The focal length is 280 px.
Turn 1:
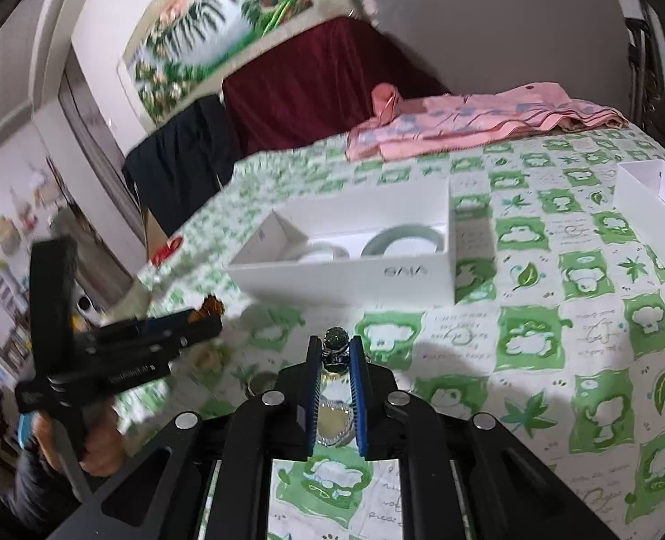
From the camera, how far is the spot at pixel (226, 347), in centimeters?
22.5 centimeters
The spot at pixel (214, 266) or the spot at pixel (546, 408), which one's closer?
The spot at pixel (546, 408)
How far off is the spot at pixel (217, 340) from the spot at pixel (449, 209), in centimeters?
22.3 centimeters
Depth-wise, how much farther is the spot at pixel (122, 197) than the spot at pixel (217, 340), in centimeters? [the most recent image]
182.5 centimeters
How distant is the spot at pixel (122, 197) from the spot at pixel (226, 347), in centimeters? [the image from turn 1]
277.8 centimeters
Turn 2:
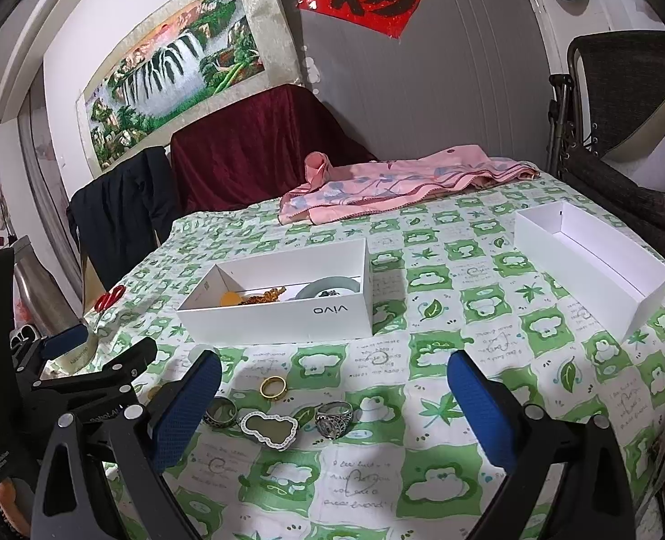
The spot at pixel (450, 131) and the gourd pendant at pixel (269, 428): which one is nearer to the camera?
The gourd pendant at pixel (269, 428)
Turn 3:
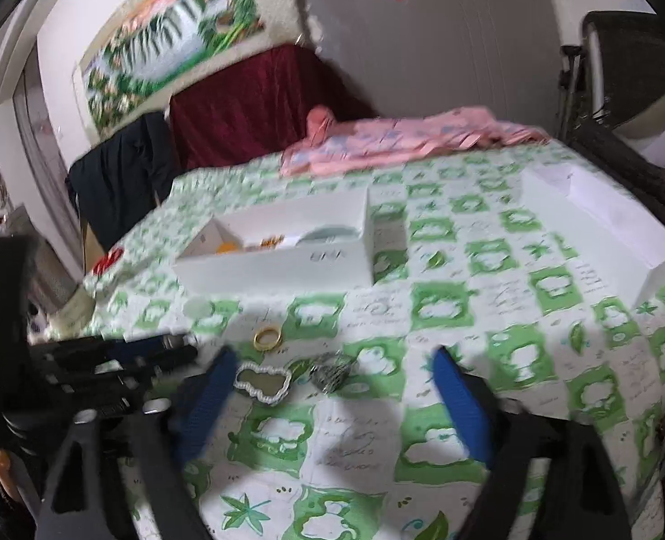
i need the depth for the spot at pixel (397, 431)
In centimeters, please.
12.3 centimeters
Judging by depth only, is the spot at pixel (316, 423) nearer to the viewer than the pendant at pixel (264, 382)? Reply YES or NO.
YES
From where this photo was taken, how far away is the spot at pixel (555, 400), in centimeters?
10.3 centimeters
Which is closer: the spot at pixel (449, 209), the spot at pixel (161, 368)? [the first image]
The spot at pixel (161, 368)
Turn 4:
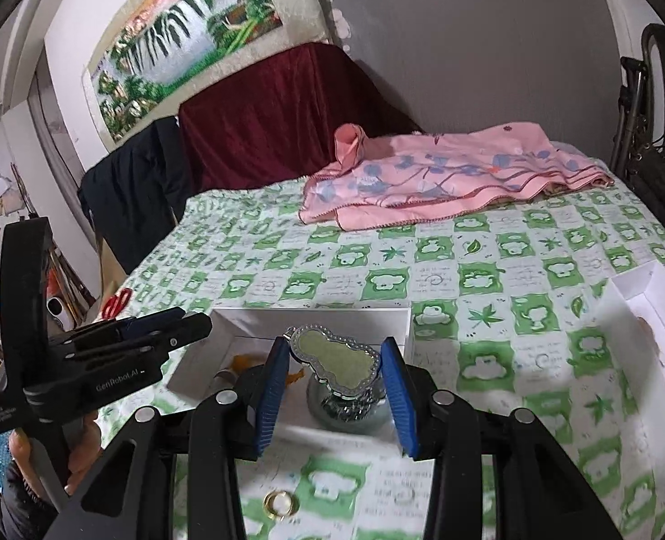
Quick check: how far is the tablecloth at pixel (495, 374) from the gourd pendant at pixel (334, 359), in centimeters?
13.1 centimeters
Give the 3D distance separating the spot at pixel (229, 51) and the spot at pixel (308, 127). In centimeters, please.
42.2 centimeters
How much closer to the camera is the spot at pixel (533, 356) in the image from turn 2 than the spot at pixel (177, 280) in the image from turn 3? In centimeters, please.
14.4 centimeters
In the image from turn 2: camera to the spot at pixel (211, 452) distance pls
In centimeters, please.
15.1 centimeters
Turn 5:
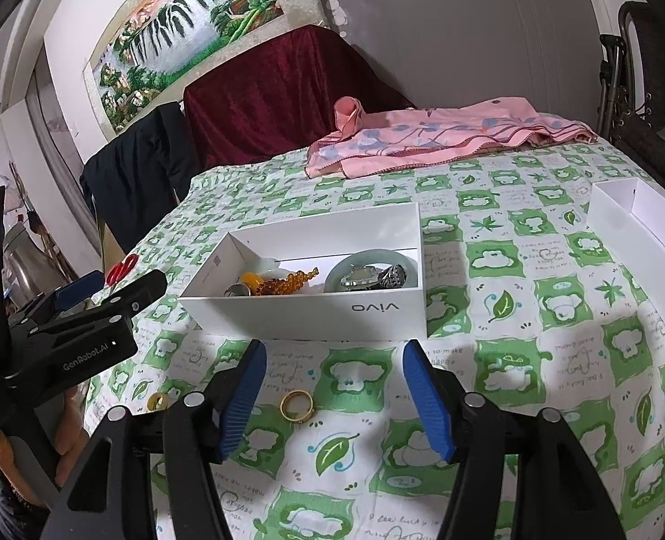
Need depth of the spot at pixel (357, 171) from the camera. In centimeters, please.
37.3 centimeters
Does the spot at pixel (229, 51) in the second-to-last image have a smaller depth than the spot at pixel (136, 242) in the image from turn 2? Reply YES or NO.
YES
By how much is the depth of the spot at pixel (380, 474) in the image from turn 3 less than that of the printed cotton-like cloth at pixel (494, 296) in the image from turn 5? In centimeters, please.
5.9 centimeters
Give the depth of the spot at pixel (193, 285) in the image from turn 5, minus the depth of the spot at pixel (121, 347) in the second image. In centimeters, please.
-6.6 centimeters
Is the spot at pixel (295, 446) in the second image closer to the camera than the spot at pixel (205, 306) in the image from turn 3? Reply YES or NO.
YES
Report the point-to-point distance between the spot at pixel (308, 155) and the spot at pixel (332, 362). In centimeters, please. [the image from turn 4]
50.1 centimeters
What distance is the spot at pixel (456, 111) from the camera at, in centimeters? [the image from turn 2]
66.3 centimeters
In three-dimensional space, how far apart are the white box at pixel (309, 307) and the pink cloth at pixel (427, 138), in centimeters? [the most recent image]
36.7 centimeters
